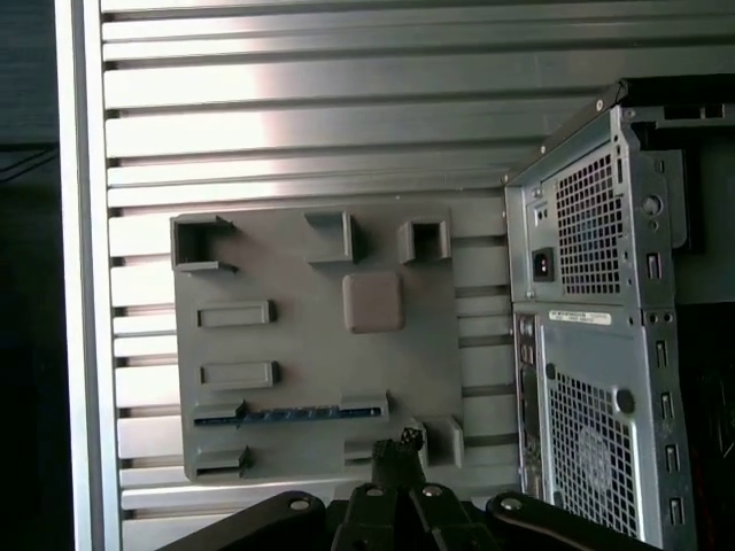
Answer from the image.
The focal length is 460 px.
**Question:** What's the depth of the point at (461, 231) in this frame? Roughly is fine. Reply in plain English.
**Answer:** It's roughly 37 centimetres from the lens.

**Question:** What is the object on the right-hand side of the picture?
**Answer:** It is a metal computer case with mesh vents.

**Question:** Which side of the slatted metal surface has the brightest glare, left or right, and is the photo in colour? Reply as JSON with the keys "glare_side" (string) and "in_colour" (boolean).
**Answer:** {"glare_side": "left", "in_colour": true}

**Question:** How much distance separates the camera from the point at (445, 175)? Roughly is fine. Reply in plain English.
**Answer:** About 37 centimetres from the camera.

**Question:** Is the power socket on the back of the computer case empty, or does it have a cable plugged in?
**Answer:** Empty, no cable plugged in

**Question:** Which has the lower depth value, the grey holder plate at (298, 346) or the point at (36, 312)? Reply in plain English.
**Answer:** Closer: the grey holder plate at (298, 346)

